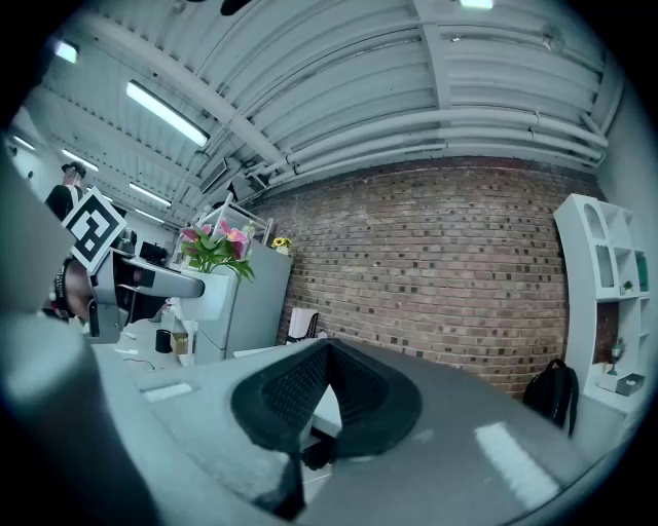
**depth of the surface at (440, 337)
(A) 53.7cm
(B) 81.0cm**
B

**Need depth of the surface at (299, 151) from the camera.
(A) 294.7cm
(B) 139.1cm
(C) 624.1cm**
B

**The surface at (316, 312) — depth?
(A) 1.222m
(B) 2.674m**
A

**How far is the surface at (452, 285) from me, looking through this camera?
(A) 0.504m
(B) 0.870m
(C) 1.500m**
B

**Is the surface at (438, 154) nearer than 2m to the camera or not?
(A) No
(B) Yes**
B

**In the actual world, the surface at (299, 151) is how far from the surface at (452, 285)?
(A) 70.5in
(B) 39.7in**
A

